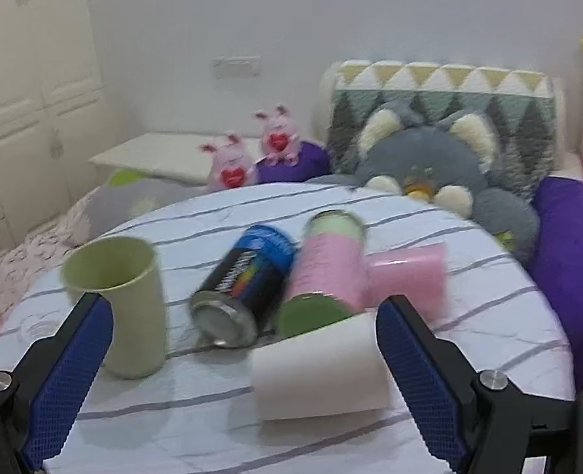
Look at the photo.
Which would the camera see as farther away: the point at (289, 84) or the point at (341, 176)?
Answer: the point at (289, 84)
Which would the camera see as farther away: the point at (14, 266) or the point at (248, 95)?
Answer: the point at (248, 95)
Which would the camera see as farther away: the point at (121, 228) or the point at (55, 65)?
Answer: the point at (55, 65)
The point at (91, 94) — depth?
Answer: around 189 centimetres
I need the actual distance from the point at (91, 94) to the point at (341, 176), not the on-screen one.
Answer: around 158 centimetres
